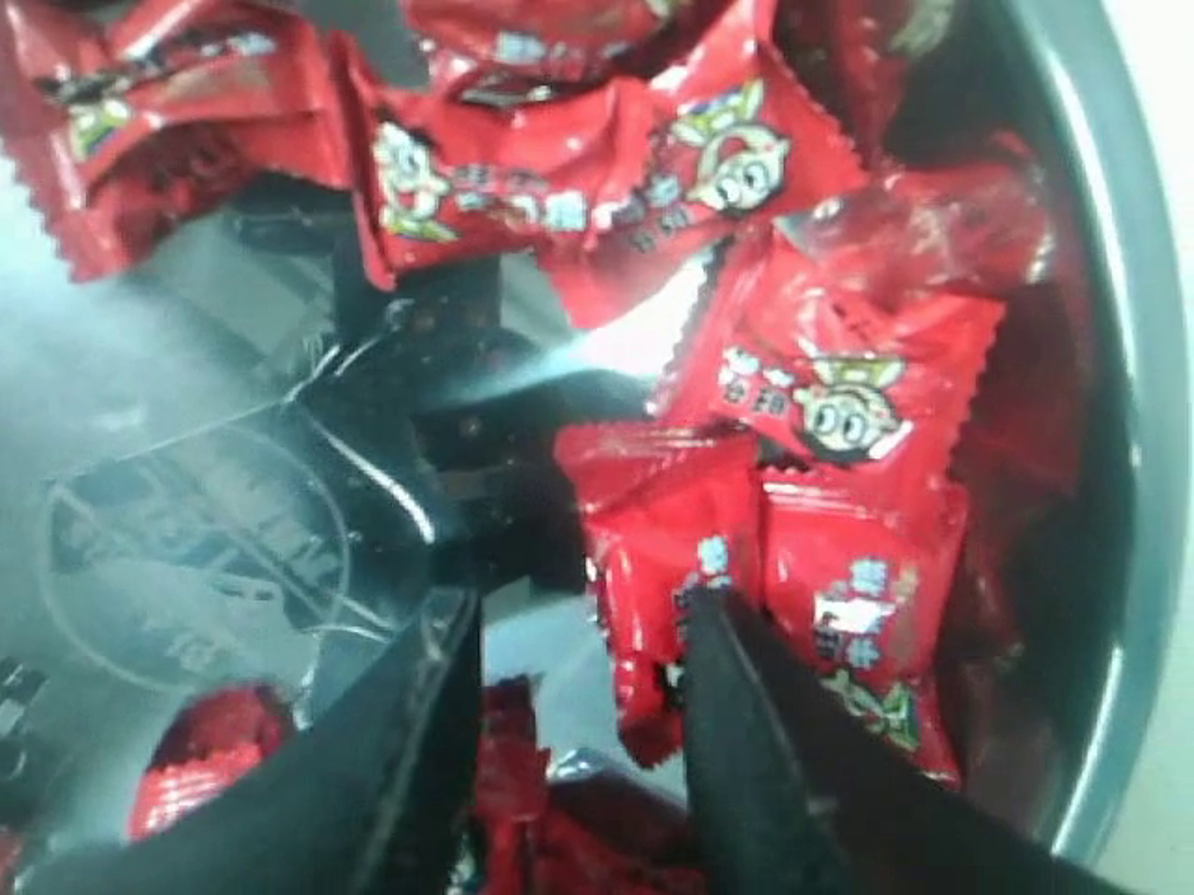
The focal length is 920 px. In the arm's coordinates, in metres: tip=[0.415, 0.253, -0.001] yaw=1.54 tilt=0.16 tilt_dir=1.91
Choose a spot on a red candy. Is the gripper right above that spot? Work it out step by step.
Red candy: at (668, 498)
Where the gripper would land: (590, 655)
Gap right in the image: about 0.008 m
Gap up in the image: about 0.023 m
Image right, in the arm's axes = (cos(yaw), sin(yaw)) = (cos(1.54), sin(1.54)) = (0.031, 1.000)
Image up, in the arm's axes = (-sin(yaw), cos(yaw)) = (-1.000, 0.031)
Move = gap right * image right + gap up * image up = 0.008 * (0.031, 1.000) + 0.023 * (-1.000, 0.031) = (-0.023, 0.009) m
New position = tip + move = (0.415, 0.253) + (-0.023, 0.009) = (0.392, 0.262) m
Distance to move = sqrt((-0.023)^2 + 0.009^2) = 0.025 m
Lined up (within 0.02 m)? 0.025 >= 0.02, so no
